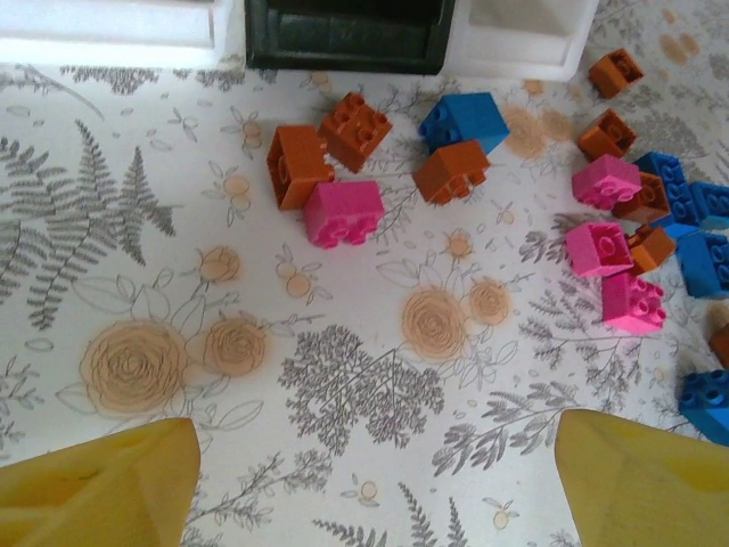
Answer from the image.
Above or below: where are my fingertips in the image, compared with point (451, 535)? above
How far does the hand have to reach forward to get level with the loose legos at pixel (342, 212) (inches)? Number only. 5.2
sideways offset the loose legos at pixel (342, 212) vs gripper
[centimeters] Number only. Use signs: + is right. -1.5
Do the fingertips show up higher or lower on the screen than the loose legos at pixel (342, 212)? lower
